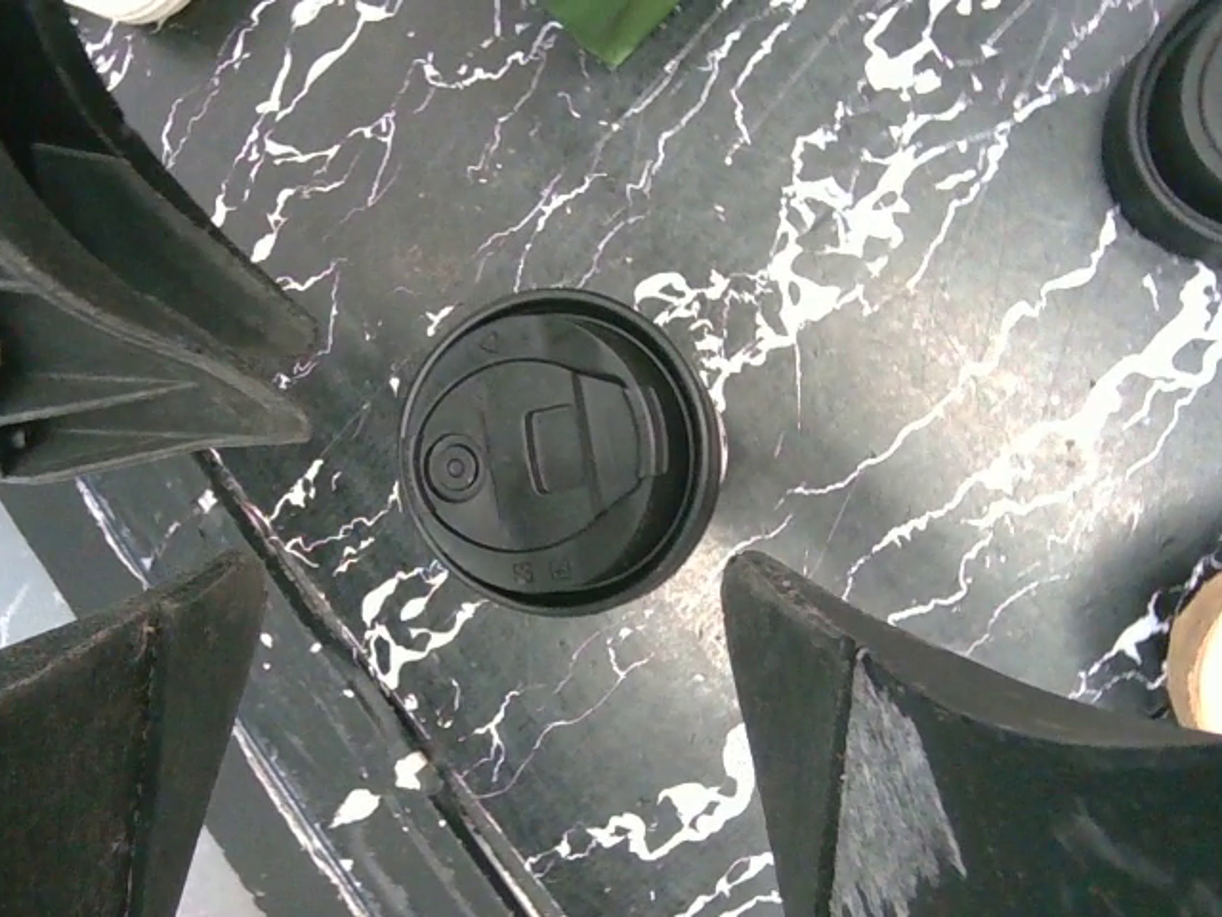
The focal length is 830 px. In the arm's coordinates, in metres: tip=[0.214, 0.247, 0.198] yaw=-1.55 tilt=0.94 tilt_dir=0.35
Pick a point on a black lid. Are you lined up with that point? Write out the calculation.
Black lid: at (560, 430)
Going straight down, the gripper lands at: (594, 538)
Gap right in the picture ≈ -0.009 m
Gap up in the picture ≈ 0.027 m
Picture right, in the arm's axes = (cos(yaw), sin(yaw)) = (cos(-1.55), sin(-1.55)) = (0.021, -1.000)
Picture up, in the arm's axes = (-sin(yaw), cos(yaw)) = (1.000, 0.021)
Move = gap right · picture right + gap up · picture up = -0.009 · (0.021, -1.000) + 0.027 · (1.000, 0.021) = (0.027, 0.010) m
Target = tip + move = (0.214, 0.247) + (0.027, 0.010) = (0.241, 0.257) m
Distance to move = √(0.027² + 0.010²) = 0.029 m
Lined up (within 0.02 m)? 0.029 ≥ 0.02, so no
